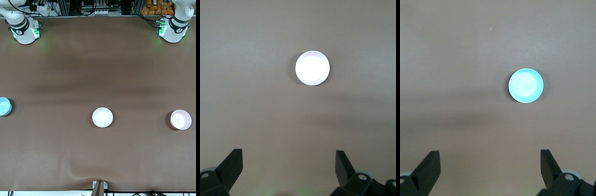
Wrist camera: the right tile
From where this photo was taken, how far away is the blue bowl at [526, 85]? Somewhere near 62.8 cm.
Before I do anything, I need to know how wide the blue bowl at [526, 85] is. 12.6 cm wide.
